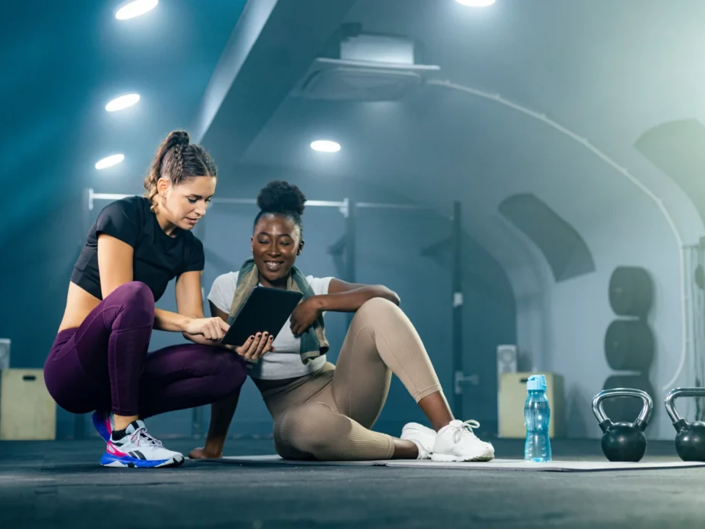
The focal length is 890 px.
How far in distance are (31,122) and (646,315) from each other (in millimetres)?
4022

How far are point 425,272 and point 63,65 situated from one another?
4320mm

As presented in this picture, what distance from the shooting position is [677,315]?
18.3ft

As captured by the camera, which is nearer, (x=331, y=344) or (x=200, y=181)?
(x=200, y=181)

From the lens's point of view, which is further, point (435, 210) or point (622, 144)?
point (435, 210)

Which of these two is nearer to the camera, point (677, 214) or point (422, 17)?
point (422, 17)

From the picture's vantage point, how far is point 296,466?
7.97ft

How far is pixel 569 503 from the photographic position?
4.96 ft

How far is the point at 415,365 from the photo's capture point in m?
2.46

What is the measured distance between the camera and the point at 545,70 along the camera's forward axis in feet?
16.2

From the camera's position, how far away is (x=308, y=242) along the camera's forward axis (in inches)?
306

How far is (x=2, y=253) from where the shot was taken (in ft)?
23.7

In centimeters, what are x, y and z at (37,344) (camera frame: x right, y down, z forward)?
(-258, 65, 724)

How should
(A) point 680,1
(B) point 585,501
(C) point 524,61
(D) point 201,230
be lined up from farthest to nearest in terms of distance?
(D) point 201,230, (C) point 524,61, (A) point 680,1, (B) point 585,501

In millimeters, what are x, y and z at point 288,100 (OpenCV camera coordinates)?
(-424, -1093, 5915)

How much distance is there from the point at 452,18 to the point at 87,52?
1833 millimetres

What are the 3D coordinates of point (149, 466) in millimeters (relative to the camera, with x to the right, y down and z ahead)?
(-520, 518, 2271)

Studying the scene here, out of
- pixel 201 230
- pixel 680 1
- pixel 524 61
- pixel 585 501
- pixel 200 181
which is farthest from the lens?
pixel 201 230

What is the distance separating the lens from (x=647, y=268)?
19.2 feet

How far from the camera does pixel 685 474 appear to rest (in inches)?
90.0

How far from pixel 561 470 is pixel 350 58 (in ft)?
9.87

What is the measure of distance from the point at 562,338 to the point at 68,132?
394 cm

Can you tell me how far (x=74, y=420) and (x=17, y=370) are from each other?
105 cm
